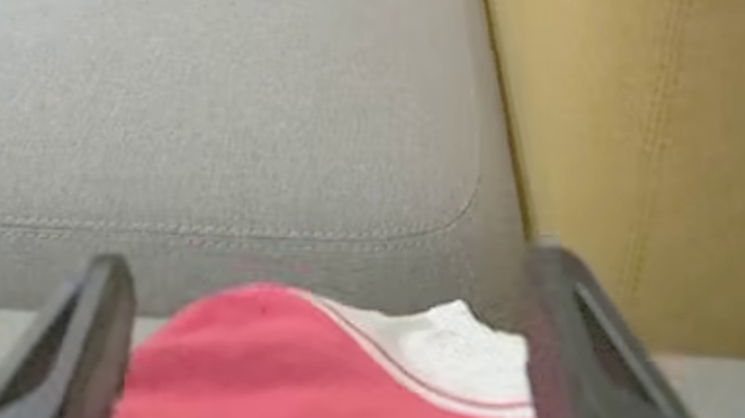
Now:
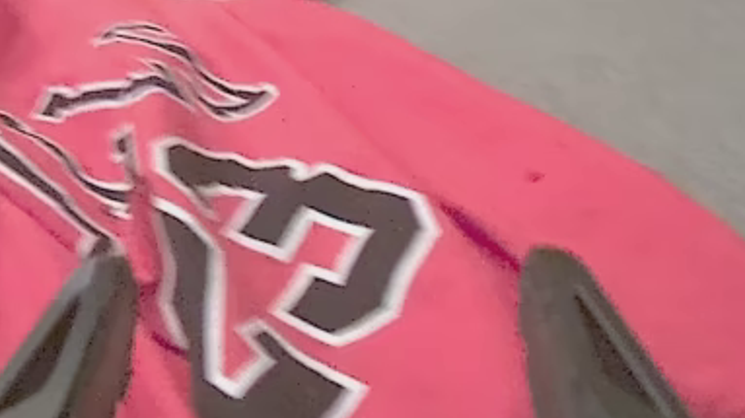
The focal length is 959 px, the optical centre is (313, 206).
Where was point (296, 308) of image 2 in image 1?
out of view
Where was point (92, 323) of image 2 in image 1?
on the gripper
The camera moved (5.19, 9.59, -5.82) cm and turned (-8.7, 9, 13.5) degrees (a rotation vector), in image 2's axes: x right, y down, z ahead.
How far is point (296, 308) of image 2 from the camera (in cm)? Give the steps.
Match in image 1: out of view, so can't triangulate
Depth ≈ 21.6 cm
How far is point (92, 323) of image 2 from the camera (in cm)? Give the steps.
Match in image 1: it moves with the camera, so can't triangulate
Depth ≈ 9.6 cm
